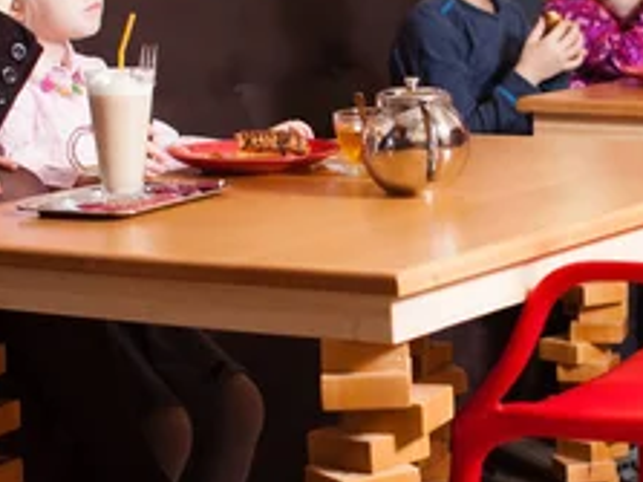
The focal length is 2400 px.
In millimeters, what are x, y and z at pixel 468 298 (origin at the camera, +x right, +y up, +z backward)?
(137, -54, -2242)

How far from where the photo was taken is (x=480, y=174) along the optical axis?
269 cm

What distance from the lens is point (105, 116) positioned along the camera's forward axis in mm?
2551

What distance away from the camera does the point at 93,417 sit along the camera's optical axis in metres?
2.88

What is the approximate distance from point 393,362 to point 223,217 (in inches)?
13.8

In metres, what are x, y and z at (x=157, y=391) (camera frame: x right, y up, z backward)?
(-0.20, -0.18, -2.96)

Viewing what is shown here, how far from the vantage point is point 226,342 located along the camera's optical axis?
11.0 ft

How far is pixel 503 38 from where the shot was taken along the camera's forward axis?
3952 millimetres

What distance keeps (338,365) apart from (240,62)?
5.99ft

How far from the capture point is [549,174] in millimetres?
2670

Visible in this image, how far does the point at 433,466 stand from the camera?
343 cm

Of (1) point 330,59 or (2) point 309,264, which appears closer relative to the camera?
(2) point 309,264

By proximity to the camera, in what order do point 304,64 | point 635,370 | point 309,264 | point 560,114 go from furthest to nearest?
point 304,64, point 560,114, point 635,370, point 309,264

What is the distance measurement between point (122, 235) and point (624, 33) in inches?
70.5

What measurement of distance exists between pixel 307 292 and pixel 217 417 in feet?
2.84

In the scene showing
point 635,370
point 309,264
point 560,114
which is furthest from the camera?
point 560,114

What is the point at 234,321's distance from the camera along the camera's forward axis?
88.1 inches

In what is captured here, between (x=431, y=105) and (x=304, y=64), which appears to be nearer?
(x=431, y=105)

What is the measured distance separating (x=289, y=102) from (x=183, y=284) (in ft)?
5.95

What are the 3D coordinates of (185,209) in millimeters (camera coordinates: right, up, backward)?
(-142, 33, -2530)

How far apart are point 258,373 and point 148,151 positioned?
0.56 m

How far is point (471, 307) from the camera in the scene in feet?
7.37

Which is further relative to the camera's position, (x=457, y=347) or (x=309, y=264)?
(x=457, y=347)
